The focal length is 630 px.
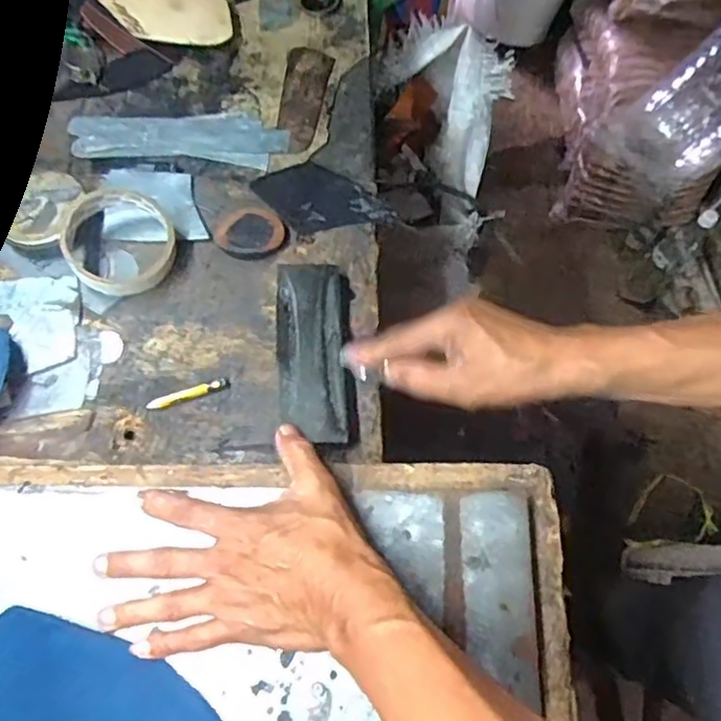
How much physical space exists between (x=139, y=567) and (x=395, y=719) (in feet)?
0.62

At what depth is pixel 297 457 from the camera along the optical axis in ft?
1.33

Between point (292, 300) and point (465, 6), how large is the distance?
1.73 m

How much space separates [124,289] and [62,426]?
11.6 centimetres

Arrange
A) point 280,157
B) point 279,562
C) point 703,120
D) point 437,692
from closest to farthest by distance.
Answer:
point 437,692 → point 279,562 → point 280,157 → point 703,120

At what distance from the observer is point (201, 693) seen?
14.65 inches

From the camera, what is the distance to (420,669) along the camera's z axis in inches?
10.81

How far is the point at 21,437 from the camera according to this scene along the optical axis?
18.30 inches

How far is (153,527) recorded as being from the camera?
1.311 ft

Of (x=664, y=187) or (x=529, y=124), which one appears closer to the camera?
(x=664, y=187)

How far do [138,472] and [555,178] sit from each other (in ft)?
4.95

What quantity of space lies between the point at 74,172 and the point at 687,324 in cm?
53.4

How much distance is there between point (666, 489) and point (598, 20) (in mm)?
1215

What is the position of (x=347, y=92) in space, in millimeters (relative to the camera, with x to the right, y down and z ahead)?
(-13, -266, 623)

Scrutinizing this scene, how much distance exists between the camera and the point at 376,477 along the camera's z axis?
411 millimetres

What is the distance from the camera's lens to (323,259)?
0.53 m

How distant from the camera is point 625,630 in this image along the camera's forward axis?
0.96 meters

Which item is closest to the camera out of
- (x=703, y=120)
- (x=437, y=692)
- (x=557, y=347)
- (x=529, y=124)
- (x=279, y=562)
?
(x=437, y=692)

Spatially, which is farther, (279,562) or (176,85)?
(176,85)

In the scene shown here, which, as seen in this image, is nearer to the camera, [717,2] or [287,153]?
[287,153]

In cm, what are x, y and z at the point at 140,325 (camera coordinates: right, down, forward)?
(-17.6, -2.8, 50.1)

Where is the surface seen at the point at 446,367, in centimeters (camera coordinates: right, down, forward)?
(5.9, 0.5, 42.6)

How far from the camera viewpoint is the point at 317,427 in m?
0.45
